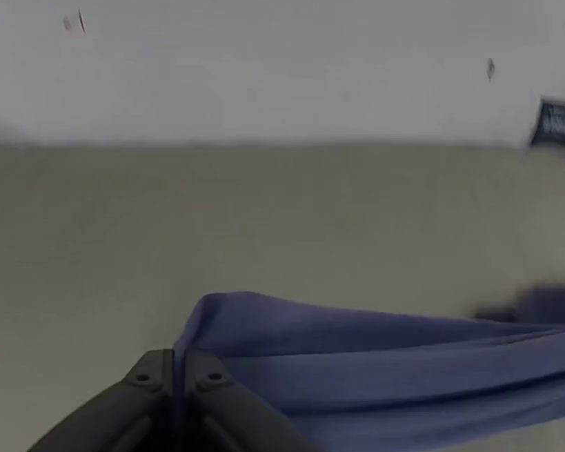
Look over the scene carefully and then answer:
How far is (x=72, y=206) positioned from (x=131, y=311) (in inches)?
9.93

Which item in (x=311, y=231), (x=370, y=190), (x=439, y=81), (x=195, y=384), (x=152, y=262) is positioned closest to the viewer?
(x=195, y=384)

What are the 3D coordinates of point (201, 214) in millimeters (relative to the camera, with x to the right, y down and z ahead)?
(-124, -17, 589)

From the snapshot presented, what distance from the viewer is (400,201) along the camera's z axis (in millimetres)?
671

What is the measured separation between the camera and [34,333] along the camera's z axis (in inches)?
14.76

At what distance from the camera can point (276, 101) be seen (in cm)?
83.3

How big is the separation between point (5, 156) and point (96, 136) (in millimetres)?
220

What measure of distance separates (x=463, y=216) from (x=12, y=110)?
3.208 ft

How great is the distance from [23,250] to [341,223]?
0.476 m

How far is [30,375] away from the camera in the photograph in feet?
1.096

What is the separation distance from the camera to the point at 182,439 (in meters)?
0.090

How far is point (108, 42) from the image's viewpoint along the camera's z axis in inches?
27.07

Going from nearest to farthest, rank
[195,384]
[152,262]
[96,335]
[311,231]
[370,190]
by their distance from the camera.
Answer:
[195,384], [96,335], [152,262], [311,231], [370,190]

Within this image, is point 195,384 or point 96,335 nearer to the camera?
point 195,384

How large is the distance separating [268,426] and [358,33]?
0.833m

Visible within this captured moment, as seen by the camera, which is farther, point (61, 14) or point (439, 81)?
point (439, 81)

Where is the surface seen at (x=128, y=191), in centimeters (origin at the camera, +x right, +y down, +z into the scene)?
(-25.6, -5.7, 61.7)

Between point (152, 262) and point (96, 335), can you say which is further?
point (152, 262)

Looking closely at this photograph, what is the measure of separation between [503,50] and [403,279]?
27.40 inches

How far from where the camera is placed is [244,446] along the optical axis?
72mm

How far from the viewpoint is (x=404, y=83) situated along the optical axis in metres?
0.849

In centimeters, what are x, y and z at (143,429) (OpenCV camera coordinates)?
(-2.8, 4.7, 7.7)

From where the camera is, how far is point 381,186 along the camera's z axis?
0.701 meters
